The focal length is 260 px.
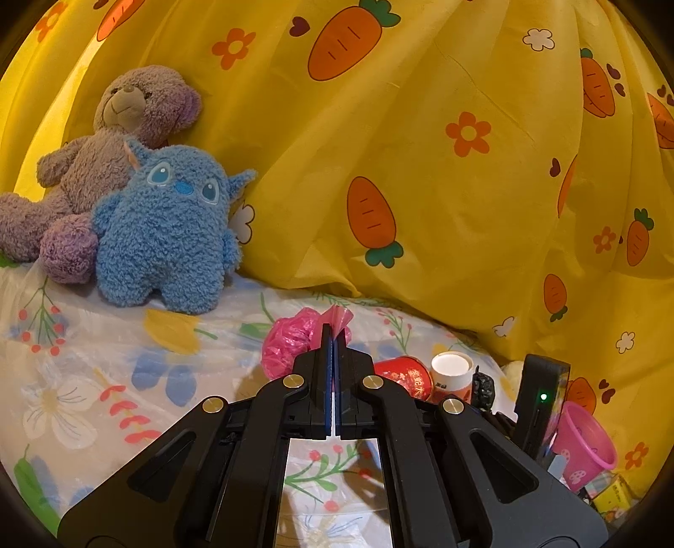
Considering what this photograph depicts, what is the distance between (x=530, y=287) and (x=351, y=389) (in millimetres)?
480

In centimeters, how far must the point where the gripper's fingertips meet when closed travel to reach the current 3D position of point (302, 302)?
25.9

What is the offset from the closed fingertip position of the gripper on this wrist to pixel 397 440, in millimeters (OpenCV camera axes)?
(17, 10, -76)

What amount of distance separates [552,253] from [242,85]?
2.367 feet

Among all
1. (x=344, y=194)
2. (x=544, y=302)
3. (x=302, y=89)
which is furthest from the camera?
(x=544, y=302)

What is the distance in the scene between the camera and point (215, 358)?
233 mm

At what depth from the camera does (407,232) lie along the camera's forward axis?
428 millimetres

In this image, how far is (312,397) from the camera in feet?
0.254

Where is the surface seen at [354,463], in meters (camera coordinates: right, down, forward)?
(0.020, 0.187, 0.194)

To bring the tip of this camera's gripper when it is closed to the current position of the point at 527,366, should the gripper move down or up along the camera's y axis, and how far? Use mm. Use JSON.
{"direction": "down", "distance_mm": 27}

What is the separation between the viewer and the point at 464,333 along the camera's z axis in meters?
0.538

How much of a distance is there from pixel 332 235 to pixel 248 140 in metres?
0.195

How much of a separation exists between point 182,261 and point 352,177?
0.860 feet

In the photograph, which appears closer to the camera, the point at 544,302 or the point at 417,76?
the point at 417,76

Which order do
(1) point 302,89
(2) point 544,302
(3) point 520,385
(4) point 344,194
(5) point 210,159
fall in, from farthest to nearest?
(2) point 544,302 > (4) point 344,194 > (1) point 302,89 > (5) point 210,159 > (3) point 520,385

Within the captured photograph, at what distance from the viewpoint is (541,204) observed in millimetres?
308

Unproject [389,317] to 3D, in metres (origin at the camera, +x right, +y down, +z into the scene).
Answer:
(0.097, 0.084, 0.437)

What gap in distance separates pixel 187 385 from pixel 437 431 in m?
0.219

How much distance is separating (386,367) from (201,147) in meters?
0.394

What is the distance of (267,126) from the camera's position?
1.019 ft

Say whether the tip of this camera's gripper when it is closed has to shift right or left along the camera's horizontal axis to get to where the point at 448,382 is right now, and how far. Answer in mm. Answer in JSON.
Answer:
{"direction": "right", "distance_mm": 127}

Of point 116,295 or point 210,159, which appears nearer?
point 116,295

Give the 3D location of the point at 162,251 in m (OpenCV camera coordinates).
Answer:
(-0.179, -0.018, 0.226)

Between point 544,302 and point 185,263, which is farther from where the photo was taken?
point 544,302

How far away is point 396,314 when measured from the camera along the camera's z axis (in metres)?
0.452

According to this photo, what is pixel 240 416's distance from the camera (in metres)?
0.068

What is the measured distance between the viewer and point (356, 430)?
0.222 feet
